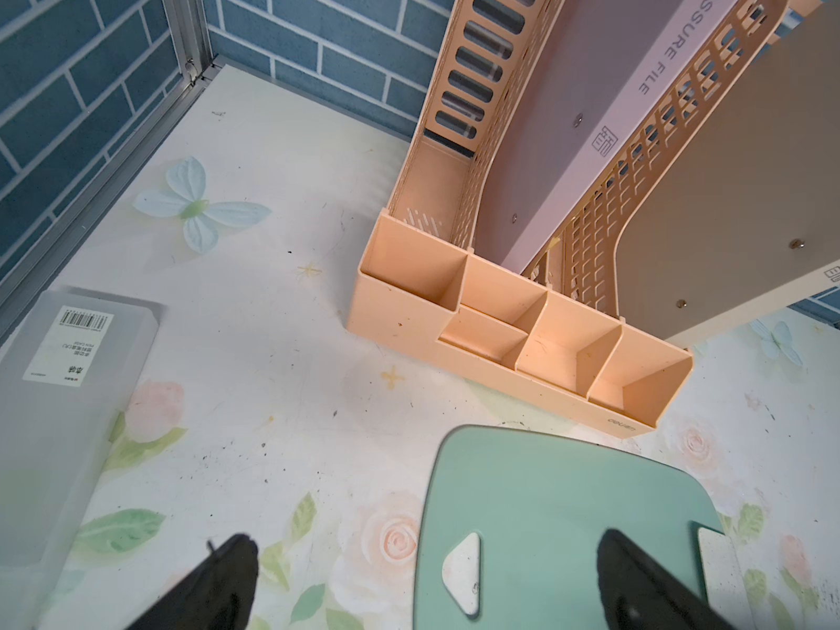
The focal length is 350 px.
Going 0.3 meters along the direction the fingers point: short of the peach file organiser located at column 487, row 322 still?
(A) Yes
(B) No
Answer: B
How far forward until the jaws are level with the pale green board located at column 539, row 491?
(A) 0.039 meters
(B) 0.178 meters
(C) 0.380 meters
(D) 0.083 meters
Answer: B
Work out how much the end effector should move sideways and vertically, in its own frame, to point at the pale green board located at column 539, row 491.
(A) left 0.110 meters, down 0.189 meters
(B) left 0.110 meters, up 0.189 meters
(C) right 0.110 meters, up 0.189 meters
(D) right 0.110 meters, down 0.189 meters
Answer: D
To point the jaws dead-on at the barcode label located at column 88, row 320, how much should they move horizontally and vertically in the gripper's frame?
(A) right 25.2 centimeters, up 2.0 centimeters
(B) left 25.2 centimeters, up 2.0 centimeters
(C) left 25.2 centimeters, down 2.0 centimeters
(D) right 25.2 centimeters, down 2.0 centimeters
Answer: C
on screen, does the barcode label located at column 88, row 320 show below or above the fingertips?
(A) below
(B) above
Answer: B
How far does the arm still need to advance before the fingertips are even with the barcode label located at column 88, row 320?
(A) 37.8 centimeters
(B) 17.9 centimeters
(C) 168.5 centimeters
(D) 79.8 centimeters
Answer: B
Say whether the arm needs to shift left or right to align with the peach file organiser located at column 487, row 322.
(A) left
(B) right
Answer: B
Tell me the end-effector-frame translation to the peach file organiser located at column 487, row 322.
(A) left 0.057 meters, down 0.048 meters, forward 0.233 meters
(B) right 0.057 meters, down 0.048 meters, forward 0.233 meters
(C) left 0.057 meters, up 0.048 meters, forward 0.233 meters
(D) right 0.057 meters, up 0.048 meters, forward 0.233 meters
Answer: B
